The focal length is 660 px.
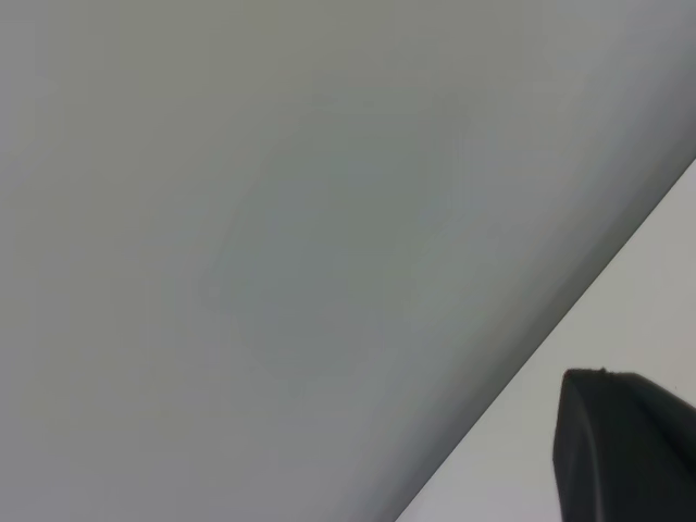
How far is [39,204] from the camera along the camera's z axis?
46.0 cm

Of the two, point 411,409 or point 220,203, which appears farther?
point 411,409

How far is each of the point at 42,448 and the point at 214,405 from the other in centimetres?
13.9

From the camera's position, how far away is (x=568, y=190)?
673 millimetres

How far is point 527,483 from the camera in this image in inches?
25.41

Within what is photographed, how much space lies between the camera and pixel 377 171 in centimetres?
56.0

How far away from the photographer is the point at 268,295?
1.861 feet

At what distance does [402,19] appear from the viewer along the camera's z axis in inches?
20.15

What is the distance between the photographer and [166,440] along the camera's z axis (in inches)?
23.11

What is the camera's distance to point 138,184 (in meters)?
0.472

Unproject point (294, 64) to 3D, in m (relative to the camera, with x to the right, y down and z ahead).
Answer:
(-0.044, -0.147, 0.479)

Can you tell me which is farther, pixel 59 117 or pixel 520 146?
pixel 520 146

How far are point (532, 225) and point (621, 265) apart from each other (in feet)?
0.303

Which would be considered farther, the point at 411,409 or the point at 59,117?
the point at 411,409

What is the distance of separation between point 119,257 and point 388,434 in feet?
1.225

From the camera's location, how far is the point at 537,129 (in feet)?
2.043

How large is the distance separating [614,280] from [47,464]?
0.527m

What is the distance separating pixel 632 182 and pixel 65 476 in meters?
0.608

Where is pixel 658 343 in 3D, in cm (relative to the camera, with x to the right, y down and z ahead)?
(26.5, 6.5, 58.7)

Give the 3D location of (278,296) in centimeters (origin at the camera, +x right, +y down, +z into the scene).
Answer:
(-6.6, 2.4, 57.3)

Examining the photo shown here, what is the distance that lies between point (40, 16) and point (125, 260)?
171mm
